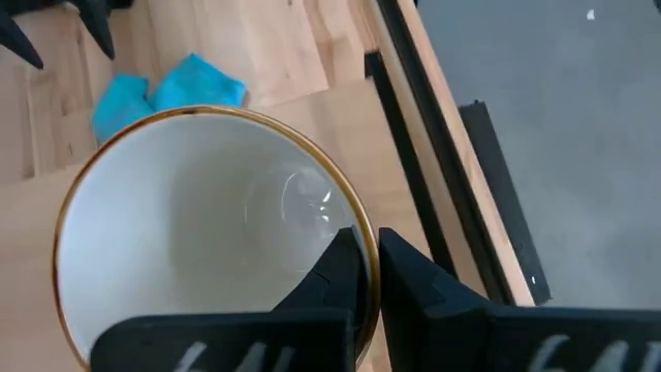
So which is further, the point at (x=297, y=37) or the point at (x=124, y=154)?
The point at (x=297, y=37).

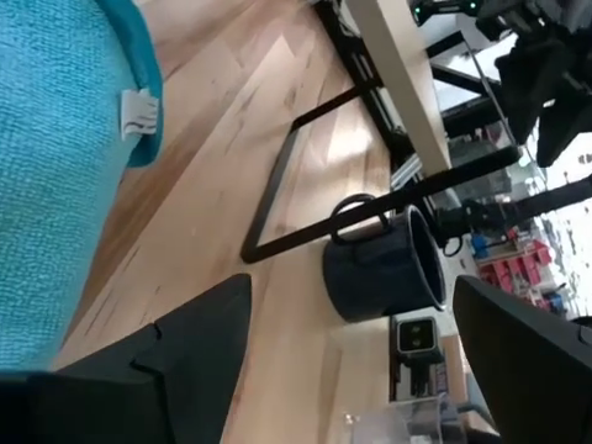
So which is further, the point at (x=575, y=387) or the point at (x=98, y=273)?
The point at (x=98, y=273).

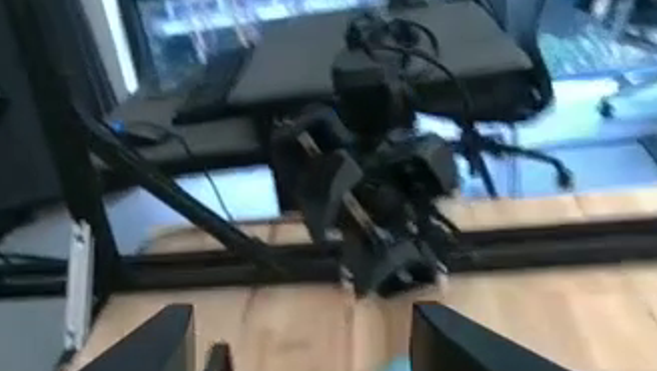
So which is further, the point at (x=219, y=149) or the point at (x=571, y=177)?
The point at (x=571, y=177).

